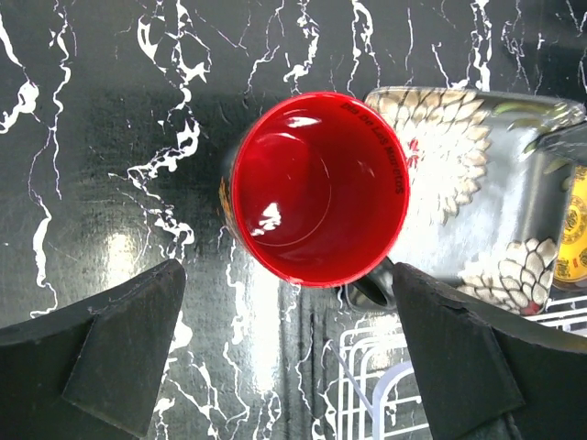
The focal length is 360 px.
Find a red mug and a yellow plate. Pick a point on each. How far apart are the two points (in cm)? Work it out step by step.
Red mug: at (315, 183), depth ≈ 27.9 cm
Yellow plate: at (571, 263), depth ≈ 40.5 cm
Gap across the image ≈ 31.1 cm
Depth gap = 40.5 - 27.9 = 12.6 cm
Total distance = √(gap across the image² + depth gap²) = √(31.1² + 12.6²) = 33.6 cm
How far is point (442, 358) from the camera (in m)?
0.104
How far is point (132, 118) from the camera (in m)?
0.259
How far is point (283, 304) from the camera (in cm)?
30.7
